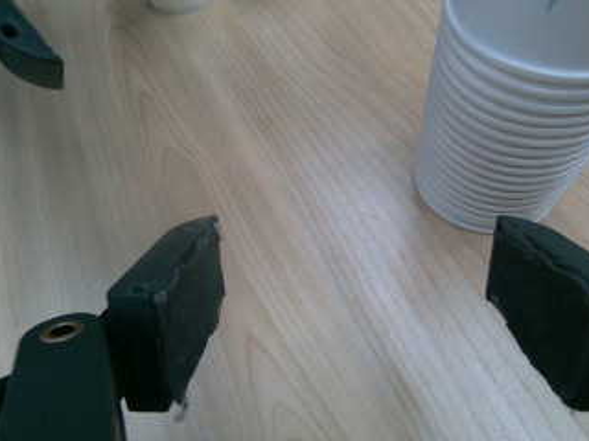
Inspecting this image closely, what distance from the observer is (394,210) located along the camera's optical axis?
20.0 cm

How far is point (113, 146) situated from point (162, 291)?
0.21 meters

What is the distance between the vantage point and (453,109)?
14.4 centimetres

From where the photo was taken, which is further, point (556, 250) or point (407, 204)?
point (407, 204)

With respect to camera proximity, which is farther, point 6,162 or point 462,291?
point 6,162

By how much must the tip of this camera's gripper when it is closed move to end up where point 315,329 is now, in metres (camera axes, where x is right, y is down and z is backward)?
(-0.007, 0.040, -0.065)

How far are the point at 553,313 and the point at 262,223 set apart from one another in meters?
0.15

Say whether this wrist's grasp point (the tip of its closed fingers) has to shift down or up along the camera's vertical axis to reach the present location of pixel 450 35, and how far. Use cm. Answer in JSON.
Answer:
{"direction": "up", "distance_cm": 7.1}

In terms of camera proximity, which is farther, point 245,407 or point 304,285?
point 304,285

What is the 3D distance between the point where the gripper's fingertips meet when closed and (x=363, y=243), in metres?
0.08

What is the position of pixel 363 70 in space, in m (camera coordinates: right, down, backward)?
(0.045, -0.097, -0.255)

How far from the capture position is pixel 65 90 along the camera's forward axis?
285mm

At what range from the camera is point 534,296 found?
3.07 inches

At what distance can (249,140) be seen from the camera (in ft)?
0.78

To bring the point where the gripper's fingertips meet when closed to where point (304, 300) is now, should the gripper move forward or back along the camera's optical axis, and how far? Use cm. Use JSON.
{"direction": "forward", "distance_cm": 7.2}

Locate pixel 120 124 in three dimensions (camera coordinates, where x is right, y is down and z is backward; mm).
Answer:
(-109, -61, -260)

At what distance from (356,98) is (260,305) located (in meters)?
0.14

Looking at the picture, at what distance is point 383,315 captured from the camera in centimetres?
17.5

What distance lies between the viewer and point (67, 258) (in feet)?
0.70

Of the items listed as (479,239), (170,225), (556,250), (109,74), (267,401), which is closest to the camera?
(556,250)

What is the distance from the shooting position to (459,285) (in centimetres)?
17.6

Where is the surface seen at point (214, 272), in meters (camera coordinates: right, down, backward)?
(-0.019, 0.013, -0.097)

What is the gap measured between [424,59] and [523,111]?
0.483 feet

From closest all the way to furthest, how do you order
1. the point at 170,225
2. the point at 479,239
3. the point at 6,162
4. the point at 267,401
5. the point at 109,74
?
the point at 267,401 < the point at 479,239 < the point at 170,225 < the point at 6,162 < the point at 109,74

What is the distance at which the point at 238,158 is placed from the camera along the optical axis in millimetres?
232

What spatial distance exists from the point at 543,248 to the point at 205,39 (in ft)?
0.92

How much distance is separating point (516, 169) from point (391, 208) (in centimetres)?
6.6
